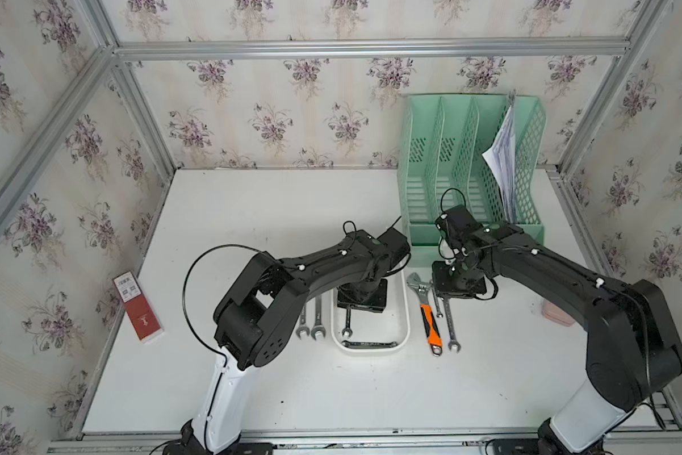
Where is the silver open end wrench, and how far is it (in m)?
(454, 343), 0.894 m
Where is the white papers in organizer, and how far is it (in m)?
(501, 154), 0.883 m
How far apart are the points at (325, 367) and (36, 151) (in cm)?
67.4
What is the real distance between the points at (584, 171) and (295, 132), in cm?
84.0
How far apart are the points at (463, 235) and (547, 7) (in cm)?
59.6
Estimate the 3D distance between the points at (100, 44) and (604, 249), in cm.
134.0
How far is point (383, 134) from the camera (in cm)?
117.9
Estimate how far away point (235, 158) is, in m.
1.24
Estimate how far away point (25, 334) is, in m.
0.73
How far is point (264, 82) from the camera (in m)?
1.06
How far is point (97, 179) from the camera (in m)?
0.94
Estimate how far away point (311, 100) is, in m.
1.10
